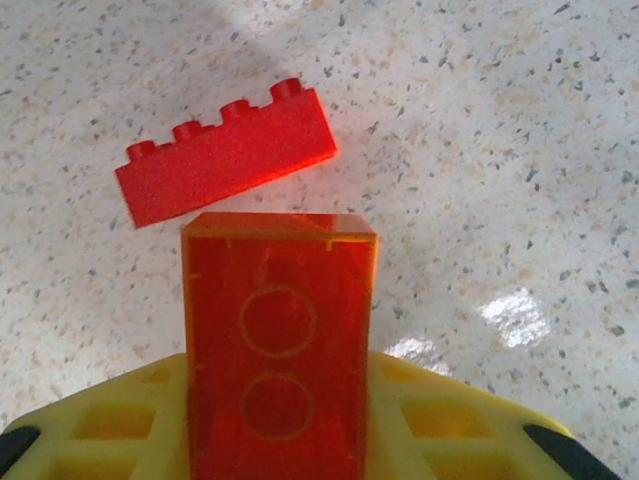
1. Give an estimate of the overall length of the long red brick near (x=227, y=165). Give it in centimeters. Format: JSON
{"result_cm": 6}
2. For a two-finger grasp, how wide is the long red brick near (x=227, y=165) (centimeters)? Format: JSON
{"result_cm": 2}
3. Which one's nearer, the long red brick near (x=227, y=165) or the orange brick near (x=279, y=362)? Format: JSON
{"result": "orange brick"}
